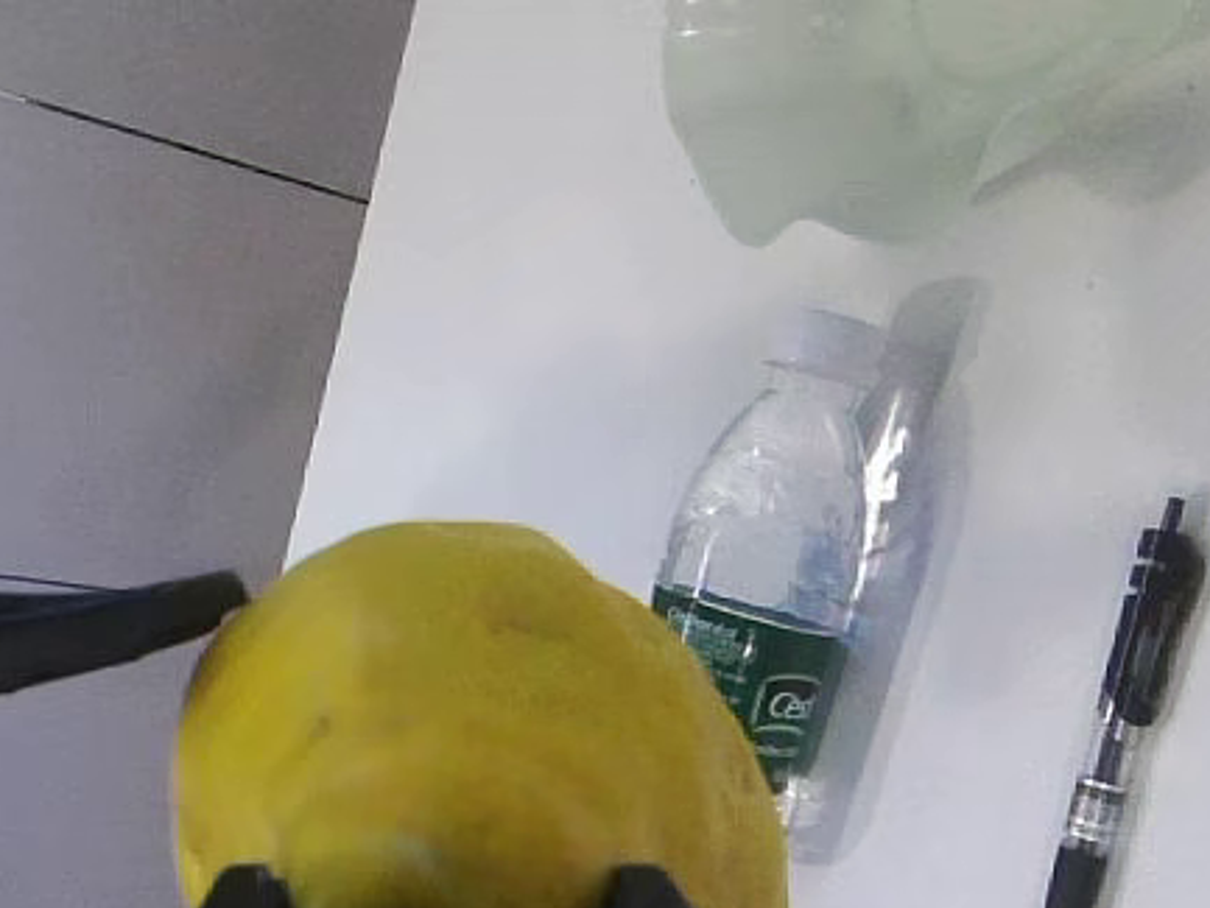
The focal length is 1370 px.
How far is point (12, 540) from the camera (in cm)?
123.8
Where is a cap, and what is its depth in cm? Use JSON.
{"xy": [836, 347], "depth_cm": 43.5}
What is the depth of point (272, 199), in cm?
123.6
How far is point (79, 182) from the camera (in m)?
1.153
